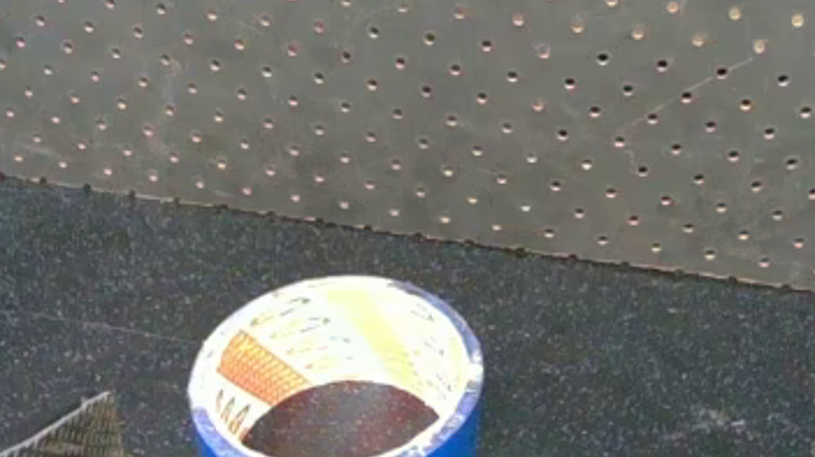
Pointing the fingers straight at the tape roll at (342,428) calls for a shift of five centimetres left and fourteen centimetres down.
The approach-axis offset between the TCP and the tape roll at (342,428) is twelve centimetres.
